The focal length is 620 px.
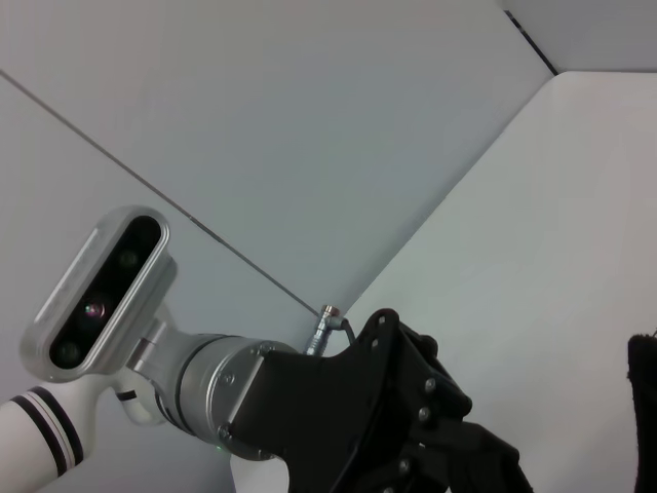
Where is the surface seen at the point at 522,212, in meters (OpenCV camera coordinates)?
(0.186, -0.036, 0.624)

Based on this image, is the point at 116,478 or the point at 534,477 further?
the point at 116,478

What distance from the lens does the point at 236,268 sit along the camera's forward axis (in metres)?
0.719

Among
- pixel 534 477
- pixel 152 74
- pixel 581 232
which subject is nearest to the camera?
pixel 534 477

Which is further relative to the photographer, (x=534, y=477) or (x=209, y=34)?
(x=209, y=34)

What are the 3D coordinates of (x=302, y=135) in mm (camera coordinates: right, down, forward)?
(-37, -127, 697)

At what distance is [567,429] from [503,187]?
0.312 meters

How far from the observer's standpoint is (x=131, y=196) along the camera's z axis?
659 millimetres

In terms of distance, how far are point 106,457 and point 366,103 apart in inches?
20.36

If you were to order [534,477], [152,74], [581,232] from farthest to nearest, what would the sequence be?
1. [152,74]
2. [581,232]
3. [534,477]

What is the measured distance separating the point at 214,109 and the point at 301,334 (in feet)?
0.952

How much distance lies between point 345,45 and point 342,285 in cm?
28.0

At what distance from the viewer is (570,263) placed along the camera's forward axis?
0.527 m

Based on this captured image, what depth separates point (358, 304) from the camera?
742 millimetres

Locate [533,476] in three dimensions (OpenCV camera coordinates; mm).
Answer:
(134, 155, 426)

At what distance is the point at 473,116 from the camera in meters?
0.754

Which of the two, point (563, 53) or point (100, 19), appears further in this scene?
point (563, 53)

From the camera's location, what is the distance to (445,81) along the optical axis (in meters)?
0.732

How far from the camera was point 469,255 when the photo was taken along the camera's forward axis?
25.19 inches

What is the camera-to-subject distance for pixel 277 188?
0.706m

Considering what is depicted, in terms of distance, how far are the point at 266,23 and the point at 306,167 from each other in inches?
6.26

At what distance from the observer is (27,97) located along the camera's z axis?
0.603 meters

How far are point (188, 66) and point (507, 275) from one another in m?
0.380
